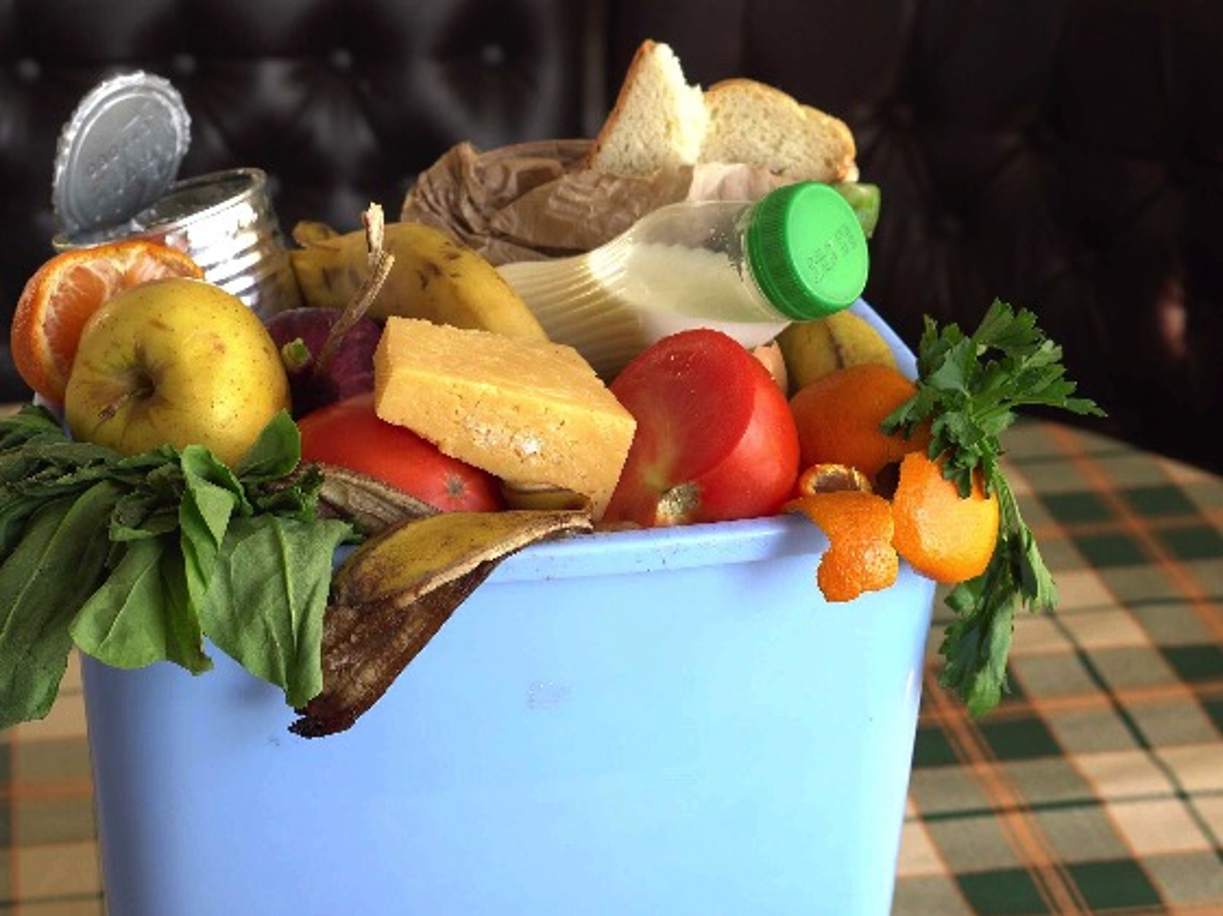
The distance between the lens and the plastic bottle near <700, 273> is 995 millimeters.
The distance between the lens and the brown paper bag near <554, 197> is 1104 millimeters.
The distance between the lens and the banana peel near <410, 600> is 840 millimeters.
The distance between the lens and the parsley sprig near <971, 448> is 907 millimeters.
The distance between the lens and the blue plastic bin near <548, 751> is 898 millimeters.
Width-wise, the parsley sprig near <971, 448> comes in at 72 millimeters.
